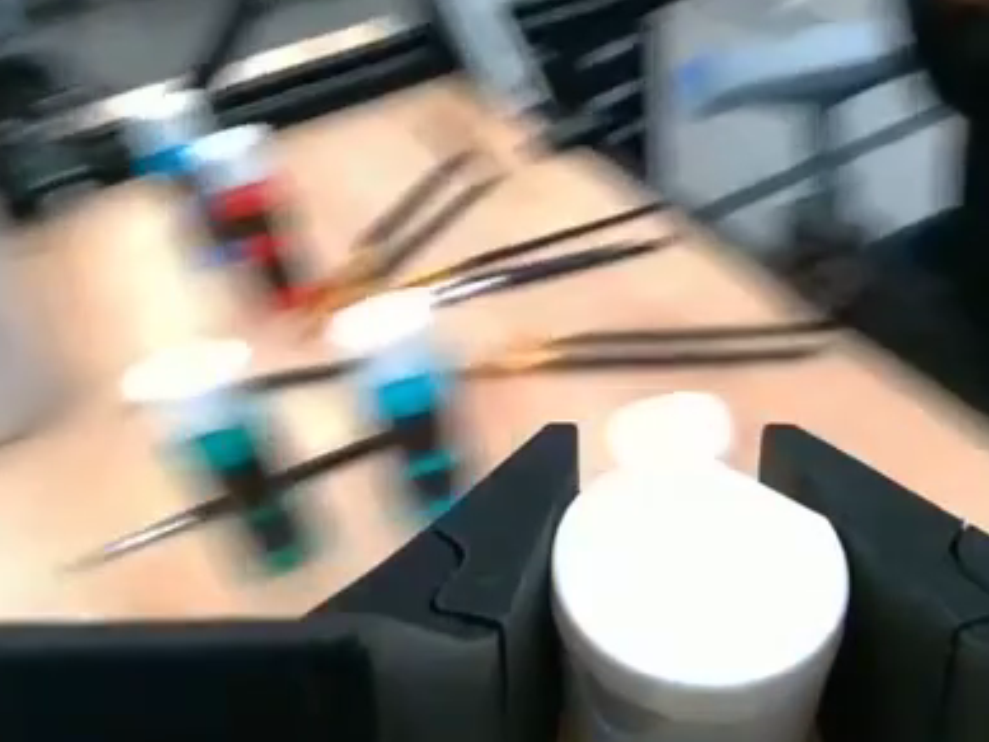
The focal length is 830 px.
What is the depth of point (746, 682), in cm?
6.0
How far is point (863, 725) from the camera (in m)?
0.075
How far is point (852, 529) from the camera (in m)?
0.075
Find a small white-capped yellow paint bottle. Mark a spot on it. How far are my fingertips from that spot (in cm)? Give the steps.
Where the fingertips would meet: pixel (675, 468), depth ≈ 11.0 cm
Small white-capped yellow paint bottle: pixel (697, 598), depth ≈ 6.6 cm
Ahead = object depth - fingertip depth = 6.6 - 11.0 = -4.4 cm
Right of the fingertips ≈ -0.2 cm
Down from the fingertips ≈ 0.3 cm
Straight-line distance = √(ahead² + right² + down²) = √((-4.4)² + (-0.2)² + 0.3²) = 4.4 cm
